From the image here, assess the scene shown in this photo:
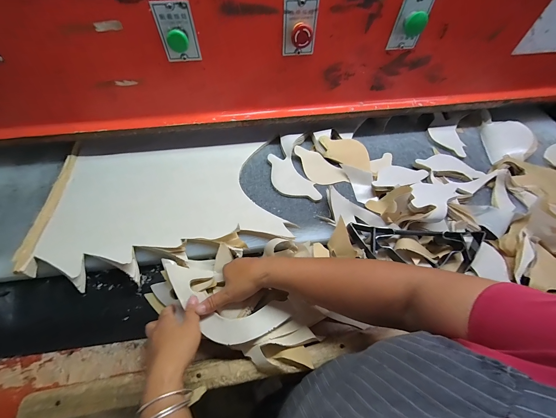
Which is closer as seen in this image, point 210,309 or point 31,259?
point 210,309

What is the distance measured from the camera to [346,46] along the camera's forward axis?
477 millimetres

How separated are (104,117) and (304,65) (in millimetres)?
430

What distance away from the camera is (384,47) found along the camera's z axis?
490 millimetres

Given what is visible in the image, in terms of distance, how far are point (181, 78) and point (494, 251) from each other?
73.2 cm

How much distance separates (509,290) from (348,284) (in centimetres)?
15.9

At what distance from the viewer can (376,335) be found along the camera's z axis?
40.0 cm

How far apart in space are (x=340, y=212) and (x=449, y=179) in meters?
0.310

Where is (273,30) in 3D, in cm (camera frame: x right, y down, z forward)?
(-0.8, -31.6, 43.7)

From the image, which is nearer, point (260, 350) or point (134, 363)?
point (260, 350)

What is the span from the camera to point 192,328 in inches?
14.43

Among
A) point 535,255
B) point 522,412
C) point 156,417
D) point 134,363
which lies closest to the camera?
point 522,412

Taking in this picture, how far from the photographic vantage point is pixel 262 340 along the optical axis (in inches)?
14.66

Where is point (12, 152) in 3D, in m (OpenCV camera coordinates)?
(-0.646, -0.138, 0.601)

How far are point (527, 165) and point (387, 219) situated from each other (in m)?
0.389

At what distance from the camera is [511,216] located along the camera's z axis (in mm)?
538

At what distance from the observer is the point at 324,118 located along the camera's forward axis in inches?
23.42

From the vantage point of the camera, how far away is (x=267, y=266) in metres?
0.379

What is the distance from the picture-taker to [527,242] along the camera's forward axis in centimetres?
49.5

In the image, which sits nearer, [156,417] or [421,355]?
[421,355]

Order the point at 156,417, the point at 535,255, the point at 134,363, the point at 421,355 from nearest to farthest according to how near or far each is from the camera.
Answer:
the point at 421,355, the point at 156,417, the point at 134,363, the point at 535,255

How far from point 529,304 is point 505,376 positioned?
0.281ft

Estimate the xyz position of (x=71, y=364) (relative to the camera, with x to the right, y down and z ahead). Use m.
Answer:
(-0.342, 0.257, 0.408)
